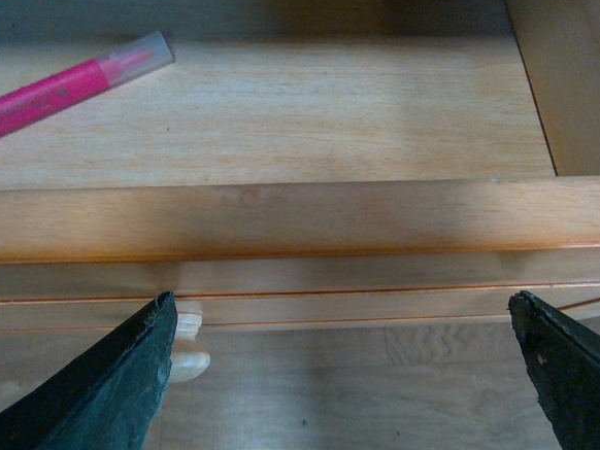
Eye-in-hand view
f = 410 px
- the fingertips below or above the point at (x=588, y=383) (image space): above
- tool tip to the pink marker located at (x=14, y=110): 0.18 metres
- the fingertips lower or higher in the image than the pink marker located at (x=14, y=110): lower
